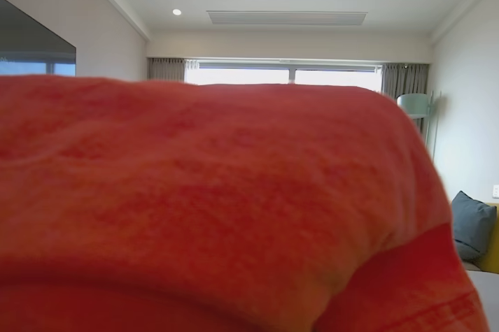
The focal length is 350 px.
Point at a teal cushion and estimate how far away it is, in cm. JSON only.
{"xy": [473, 213], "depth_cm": 159.3}
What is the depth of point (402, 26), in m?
3.12
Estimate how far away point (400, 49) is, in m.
3.18
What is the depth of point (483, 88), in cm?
231.4
